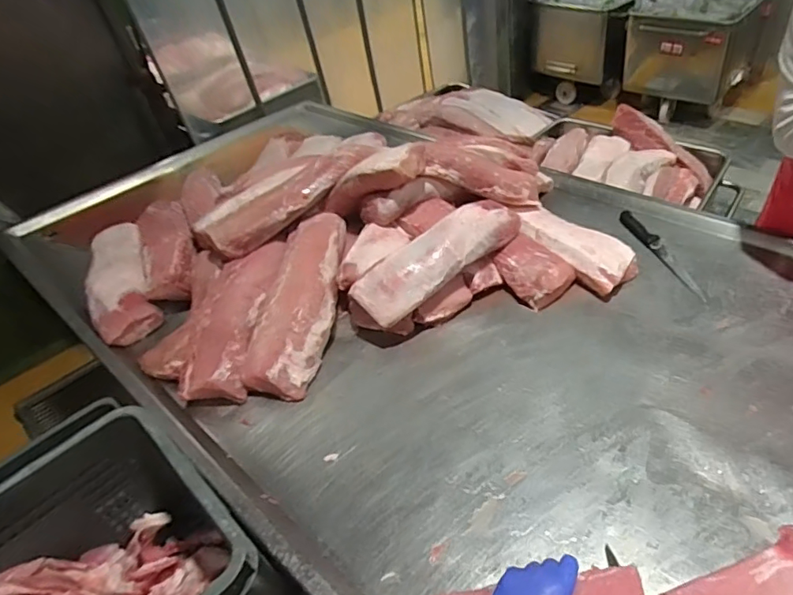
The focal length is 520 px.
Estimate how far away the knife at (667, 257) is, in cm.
119.4
